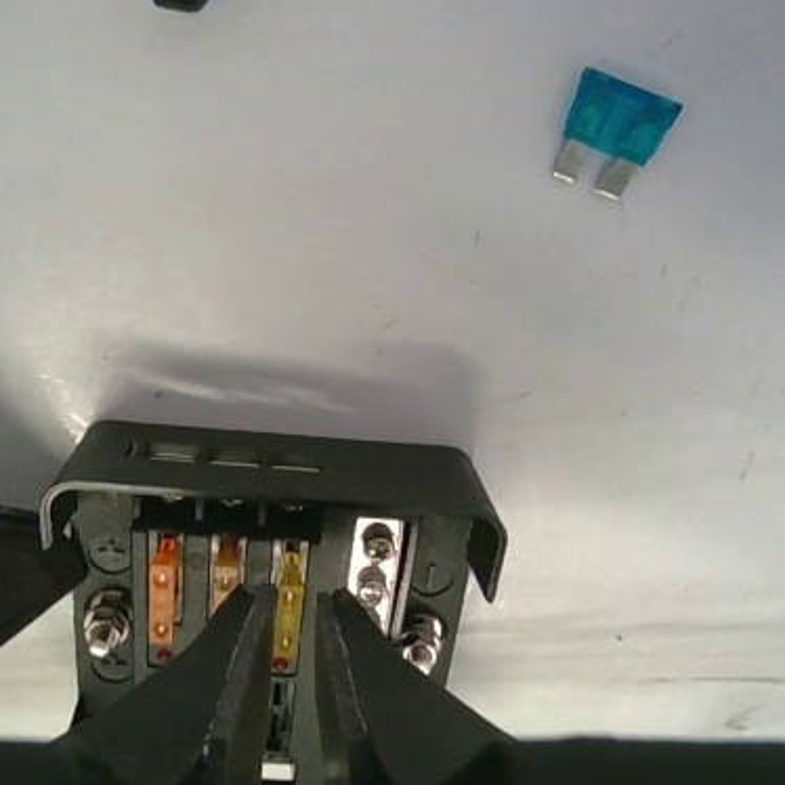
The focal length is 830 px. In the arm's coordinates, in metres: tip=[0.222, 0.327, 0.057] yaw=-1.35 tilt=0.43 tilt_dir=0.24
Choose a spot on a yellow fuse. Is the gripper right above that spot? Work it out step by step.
Yellow fuse: at (294, 557)
Spot straight below the gripper: (280, 566)
Gap right in the picture ≈ 0.003 m
Gap up in the picture ≈ 0.001 m
Picture right, in the arm's axes = (cos(yaw), sin(yaw)) = (cos(-1.35), sin(-1.35)) = (0.219, -0.976)
Picture up, in the arm's axes = (-sin(yaw), cos(yaw)) = (0.976, 0.219)
Move = gap right × picture right + gap up × picture up = 0.003 × (0.219, -0.976) + 0.001 × (0.976, 0.219) = (0.002, -0.003) m
Goal = tip + move = (0.222, 0.327) + (0.002, -0.003) = (0.224, 0.324) m
Length of the move = √(0.002² + (-0.003)²) = 0.004 m
Lined up (within 0.02 m)? 0.004 < 0.02, so yes
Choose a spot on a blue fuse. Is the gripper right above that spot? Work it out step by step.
Blue fuse: at (622, 120)
Spot straight below the gripper: (280, 566)
Gap right in the picture ≈ 0.063 m
Gap up in the picture ≈ 0.078 m
Picture right, in the arm's axes = (cos(yaw), sin(yaw)) = (cos(-1.35), sin(-1.35)) = (0.219, -0.976)
Picture up, in the arm's axes = (-sin(yaw), cos(yaw)) = (0.976, 0.219)
Move = gap right × picture right + gap up × picture up = 0.063 × (0.219, -0.976) + 0.078 × (0.976, 0.219) = (0.090, -0.044) m
Goal = tip + move = (0.222, 0.327) + (0.090, -0.044) = (0.312, 0.283) m
Length of the move = √(0.090² + (-0.044)²) = 0.100 m
Lined up (within 0.02 m)? 0.100 ≥ 0.02, so no
